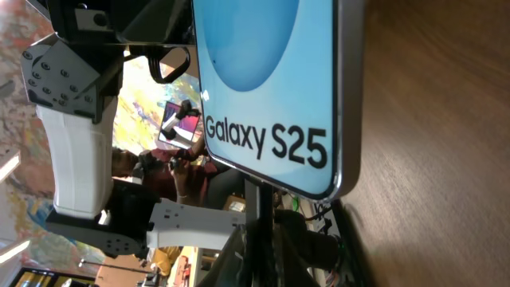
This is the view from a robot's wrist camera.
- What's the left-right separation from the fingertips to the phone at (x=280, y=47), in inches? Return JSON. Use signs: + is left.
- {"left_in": -0.3}
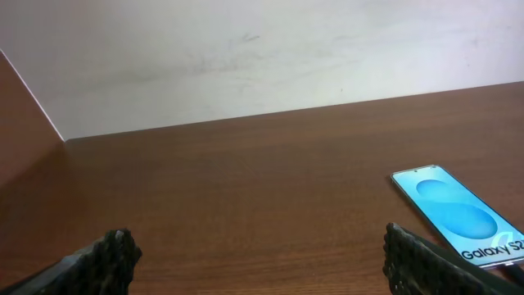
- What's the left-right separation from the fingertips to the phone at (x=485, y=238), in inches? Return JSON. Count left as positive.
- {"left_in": -8.6}
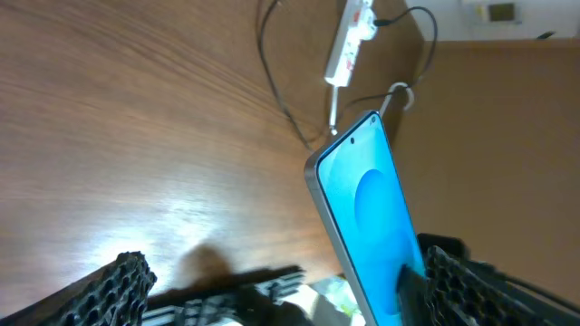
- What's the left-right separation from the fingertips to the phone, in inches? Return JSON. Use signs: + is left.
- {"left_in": -1.3}
